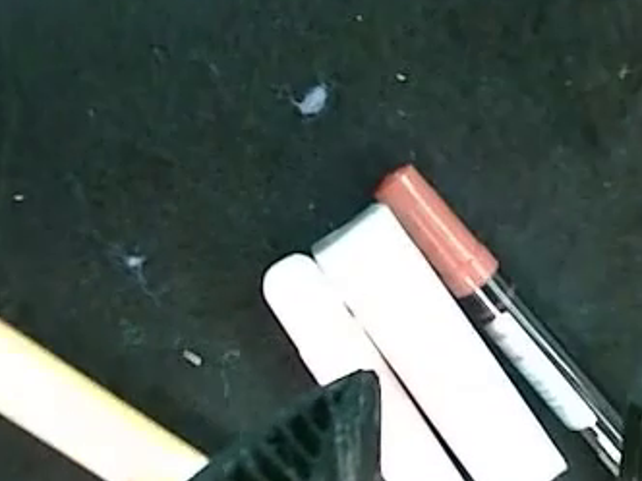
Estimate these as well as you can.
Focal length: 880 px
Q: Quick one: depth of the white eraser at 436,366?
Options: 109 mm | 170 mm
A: 170 mm
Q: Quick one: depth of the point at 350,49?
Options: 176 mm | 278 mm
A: 176 mm
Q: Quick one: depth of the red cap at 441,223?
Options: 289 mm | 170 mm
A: 170 mm
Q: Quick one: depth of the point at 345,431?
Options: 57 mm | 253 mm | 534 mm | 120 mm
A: 120 mm
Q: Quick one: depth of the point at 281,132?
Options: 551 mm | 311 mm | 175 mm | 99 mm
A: 175 mm
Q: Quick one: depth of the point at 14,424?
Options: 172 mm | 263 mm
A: 172 mm
